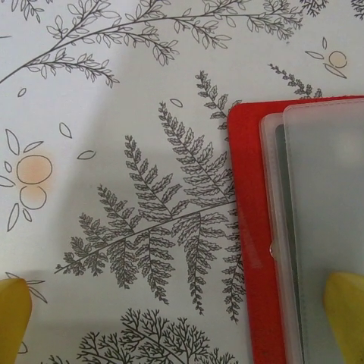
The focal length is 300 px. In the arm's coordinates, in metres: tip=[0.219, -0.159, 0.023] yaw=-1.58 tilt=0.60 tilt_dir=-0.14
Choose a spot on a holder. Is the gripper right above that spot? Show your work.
Holder: pixel (248, 228)
Where the gripper would land: (173, 283)
Gap right in the image ≈ 0.027 m
Gap up in the image ≈ 0.019 m
Image right, in the arm's axes = (cos(yaw), sin(yaw)) = (cos(-1.58), sin(-1.58)) = (-0.009, -1.000)
Image up, in the arm's axes = (-sin(yaw), cos(yaw)) = (1.000, -0.009)
Move = gap right × image right + gap up × image up = 0.027 × (-0.009, -1.000) + 0.019 × (1.000, -0.009) = (0.019, -0.027) m
Goal = tip + move = (0.219, -0.159) + (0.019, -0.027) = (0.238, -0.186) m
Distance to move = √(0.019² + (-0.027)²) = 0.033 m
Lined up (within 0.02 m)? 0.033 ≥ 0.02, so no
